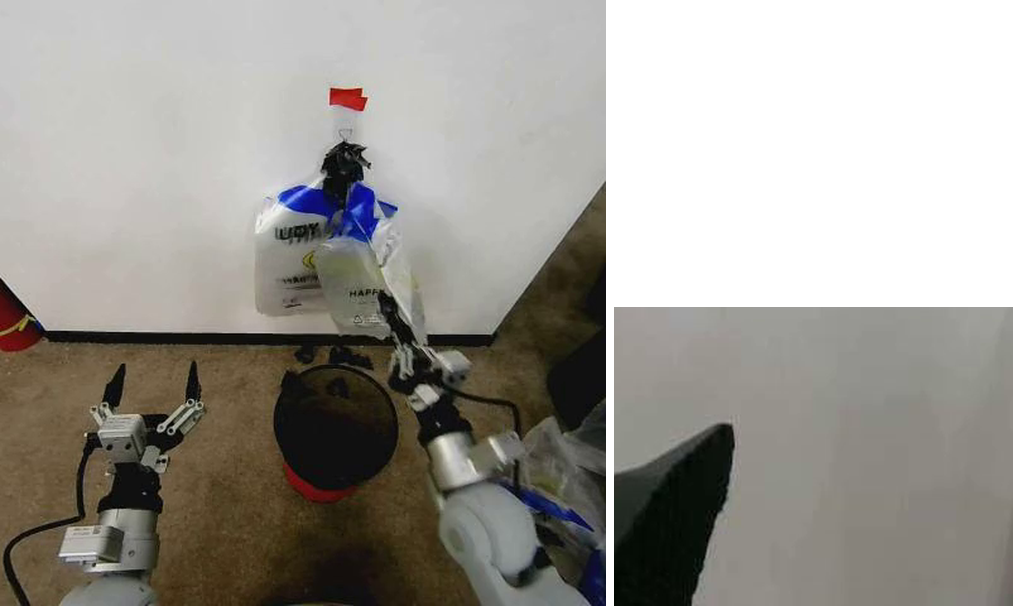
<question>What distance is the spot at (680, 349) from the camera at?</question>
<answer>499 millimetres</answer>
<question>Looking at this photo, what's the depth of the spot at (747, 567)?</question>
<answer>559 millimetres</answer>
<question>In this image, which is closer: the spot at (750, 582) or the spot at (972, 358)?</question>
<answer>the spot at (972, 358)</answer>
<question>Report the depth value at the spot at (925, 533).</question>
<answer>508 millimetres</answer>
<question>Give me the depth of the spot at (638, 357).</question>
<answer>509 millimetres</answer>
